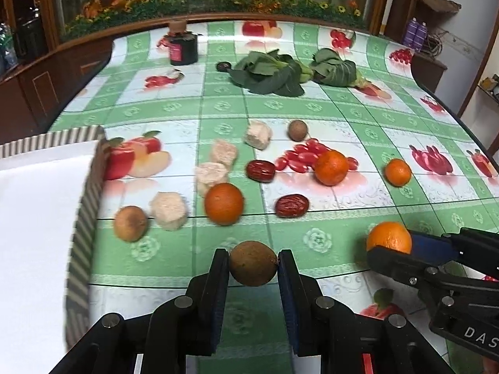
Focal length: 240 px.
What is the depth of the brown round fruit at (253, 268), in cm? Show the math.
Real size ≈ 2.4 cm
Endpoints: (253, 240), (253, 286)
Apparent size = 286 − 240 = 46 px
Distance from the camera = focal length × real size / apparent size = 240 × 2.4 / 46 = 12.5 cm
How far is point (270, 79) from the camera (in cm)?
32.9
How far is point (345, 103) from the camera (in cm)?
34.0
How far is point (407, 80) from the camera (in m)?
0.49
